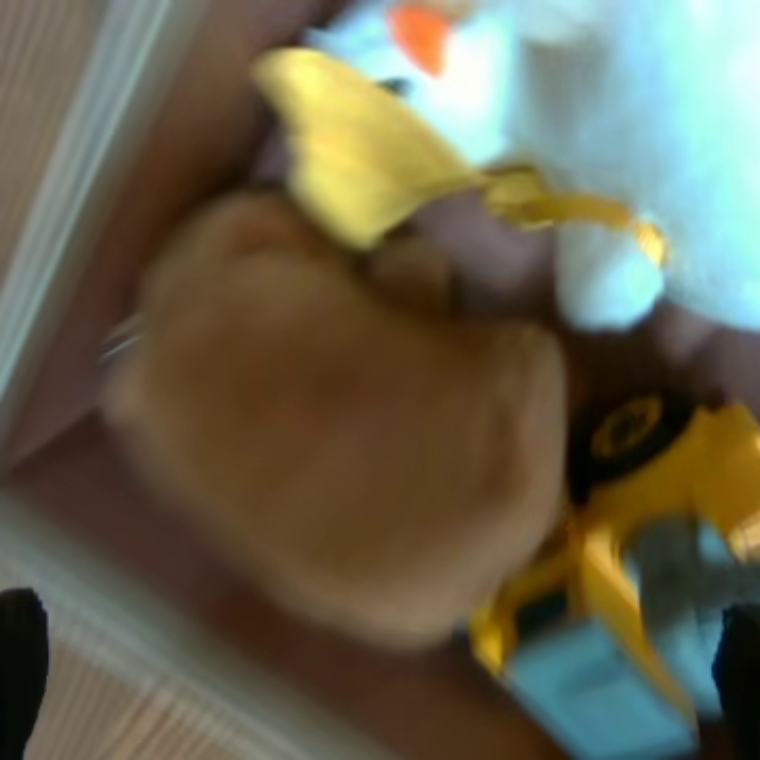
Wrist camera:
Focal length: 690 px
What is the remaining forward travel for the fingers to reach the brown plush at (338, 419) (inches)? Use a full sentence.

Only counting the approach direction, the brown plush at (338, 419) is forward of the fingertip plane by 1.8 in.

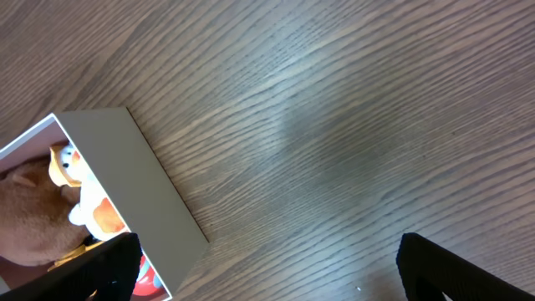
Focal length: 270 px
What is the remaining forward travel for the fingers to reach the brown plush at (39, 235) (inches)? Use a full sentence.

Only counting the approach direction, the brown plush at (39, 235) is forward of the fingertip plane by 5.7 in.

